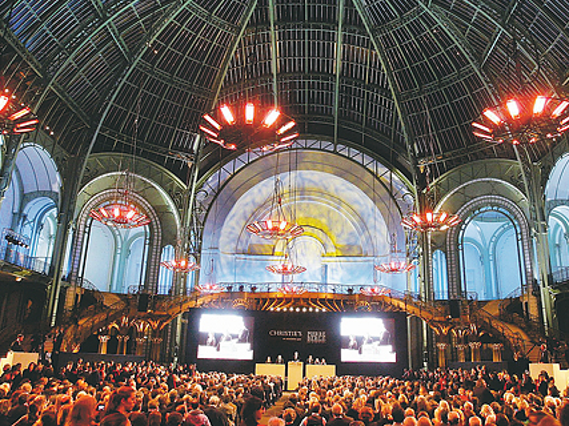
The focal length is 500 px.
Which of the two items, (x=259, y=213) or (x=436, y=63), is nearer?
(x=436, y=63)

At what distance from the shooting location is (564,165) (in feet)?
95.9

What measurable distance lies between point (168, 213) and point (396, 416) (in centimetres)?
3185

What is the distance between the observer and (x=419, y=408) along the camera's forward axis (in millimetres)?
9444

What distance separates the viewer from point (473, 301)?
33.7 m

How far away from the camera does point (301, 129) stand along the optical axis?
39.2 meters

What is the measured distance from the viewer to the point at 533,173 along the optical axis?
2993 centimetres

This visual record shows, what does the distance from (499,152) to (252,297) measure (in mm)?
19408

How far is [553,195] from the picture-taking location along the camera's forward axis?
103 ft

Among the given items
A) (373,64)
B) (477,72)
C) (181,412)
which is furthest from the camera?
(373,64)

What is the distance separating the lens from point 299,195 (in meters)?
45.4

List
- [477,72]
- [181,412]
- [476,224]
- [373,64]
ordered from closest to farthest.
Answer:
[181,412] → [477,72] → [373,64] → [476,224]

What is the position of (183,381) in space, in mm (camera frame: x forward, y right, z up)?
(16596, -3247, -5447)

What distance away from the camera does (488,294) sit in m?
41.3

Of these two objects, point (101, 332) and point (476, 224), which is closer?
point (101, 332)

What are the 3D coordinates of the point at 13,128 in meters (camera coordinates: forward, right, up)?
(18.13, -9.49, 3.00)

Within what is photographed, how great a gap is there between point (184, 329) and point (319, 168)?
16.7 meters

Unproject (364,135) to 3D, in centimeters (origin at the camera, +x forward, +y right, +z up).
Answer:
(3803, 621, 603)

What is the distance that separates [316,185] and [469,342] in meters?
19.6

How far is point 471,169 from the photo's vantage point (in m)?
34.5

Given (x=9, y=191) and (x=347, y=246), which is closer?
(x=9, y=191)

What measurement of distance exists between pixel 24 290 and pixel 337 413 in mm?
31879

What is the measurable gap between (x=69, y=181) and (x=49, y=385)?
2063 cm
